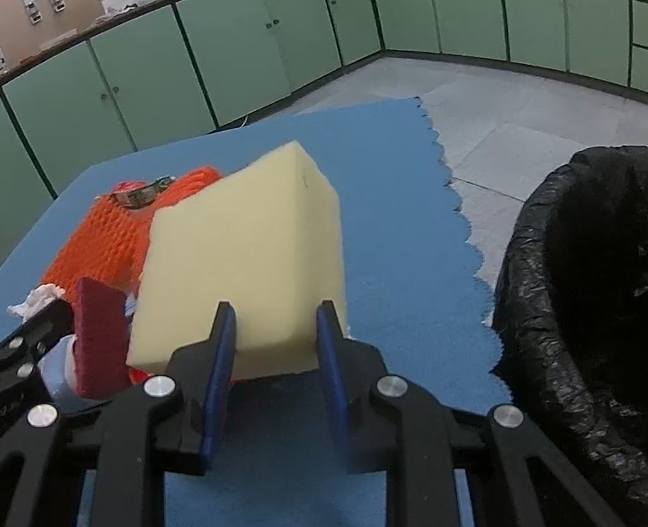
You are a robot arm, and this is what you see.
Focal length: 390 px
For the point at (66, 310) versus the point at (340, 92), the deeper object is the point at (340, 92).
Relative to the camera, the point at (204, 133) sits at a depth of 69 inches.
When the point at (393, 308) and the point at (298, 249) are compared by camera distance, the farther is the point at (393, 308).
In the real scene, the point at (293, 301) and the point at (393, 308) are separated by 6 inches, point to point.
